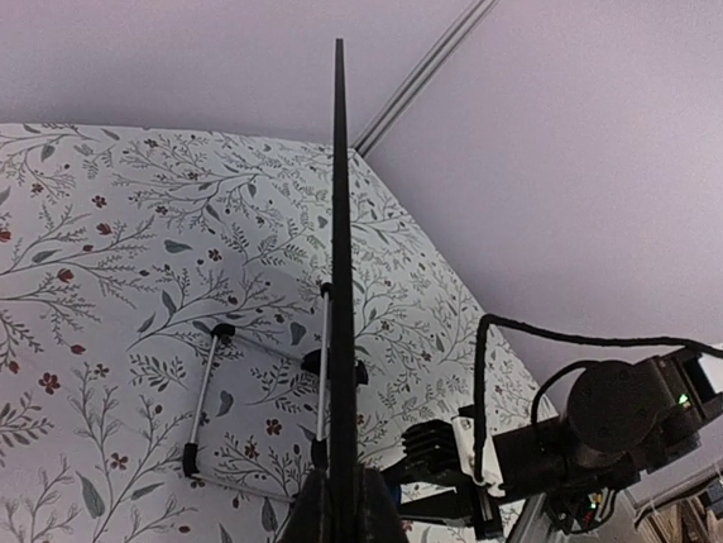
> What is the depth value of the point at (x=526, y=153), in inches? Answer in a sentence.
From where the picture was taken, the point at (x=526, y=153) is about 30.3 inches away.
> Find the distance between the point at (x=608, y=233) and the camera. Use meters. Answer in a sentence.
The range from the camera to the point at (x=608, y=233) is 0.704 meters.
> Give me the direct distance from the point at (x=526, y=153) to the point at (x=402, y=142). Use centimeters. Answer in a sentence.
The point at (x=402, y=142) lies at a distance from the point at (x=526, y=153) of about 27.6 centimeters.
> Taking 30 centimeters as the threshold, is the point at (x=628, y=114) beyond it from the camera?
Yes.
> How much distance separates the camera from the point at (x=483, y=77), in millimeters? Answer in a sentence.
The z-distance from the camera to the point at (x=483, y=77) is 787 millimeters.
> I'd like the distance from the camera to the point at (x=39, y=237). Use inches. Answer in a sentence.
The point at (x=39, y=237) sits 12.6 inches from the camera.
